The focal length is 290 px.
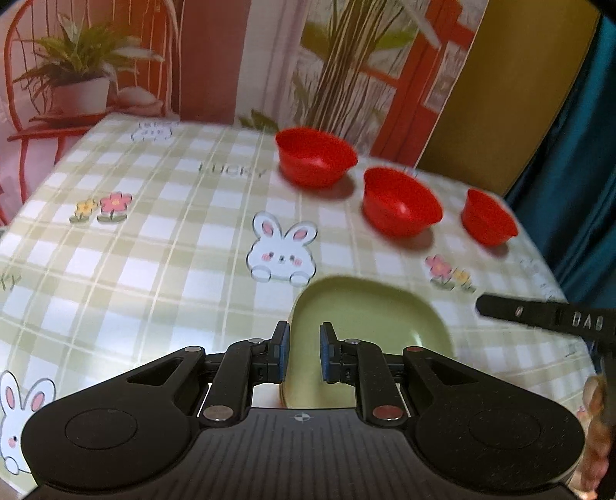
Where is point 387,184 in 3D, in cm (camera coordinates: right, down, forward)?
(11.6, -10.2, 37.7)

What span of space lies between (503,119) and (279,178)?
50.2cm

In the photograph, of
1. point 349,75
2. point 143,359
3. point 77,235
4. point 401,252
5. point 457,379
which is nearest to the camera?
point 457,379

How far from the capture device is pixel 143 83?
384mm

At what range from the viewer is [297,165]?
33.0 centimetres

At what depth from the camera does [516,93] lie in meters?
0.394

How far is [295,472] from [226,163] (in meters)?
0.381

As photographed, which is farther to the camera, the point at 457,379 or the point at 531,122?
the point at 531,122

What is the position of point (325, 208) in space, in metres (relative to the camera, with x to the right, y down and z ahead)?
(0.027, -0.061, 0.351)

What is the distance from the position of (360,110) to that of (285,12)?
22.6 centimetres

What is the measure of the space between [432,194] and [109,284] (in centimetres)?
39.2

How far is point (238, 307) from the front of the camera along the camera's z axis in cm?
23.6

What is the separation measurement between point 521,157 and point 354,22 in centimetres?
49.2

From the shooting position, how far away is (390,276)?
0.304 metres

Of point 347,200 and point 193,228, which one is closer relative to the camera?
point 193,228

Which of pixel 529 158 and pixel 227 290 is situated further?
pixel 529 158

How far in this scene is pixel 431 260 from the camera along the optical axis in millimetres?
341

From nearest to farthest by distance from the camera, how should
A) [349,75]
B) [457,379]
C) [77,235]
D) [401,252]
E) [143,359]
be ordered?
[457,379]
[143,359]
[77,235]
[401,252]
[349,75]

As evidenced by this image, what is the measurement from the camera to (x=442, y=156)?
0.546m

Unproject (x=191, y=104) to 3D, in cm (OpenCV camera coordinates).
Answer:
(-20.6, -28.4, 44.7)

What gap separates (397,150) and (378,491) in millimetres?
578

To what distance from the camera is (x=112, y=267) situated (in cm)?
22.2

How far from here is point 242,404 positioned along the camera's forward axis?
0.063 metres
